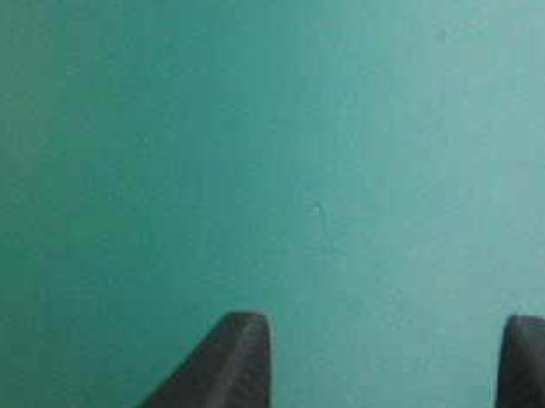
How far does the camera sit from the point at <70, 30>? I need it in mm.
394 millimetres
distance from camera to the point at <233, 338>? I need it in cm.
11.0 centimetres
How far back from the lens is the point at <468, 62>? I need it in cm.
34.0 centimetres
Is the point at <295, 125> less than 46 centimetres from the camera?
Yes
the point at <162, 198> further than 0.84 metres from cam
No
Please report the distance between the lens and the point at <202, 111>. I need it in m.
0.365 metres
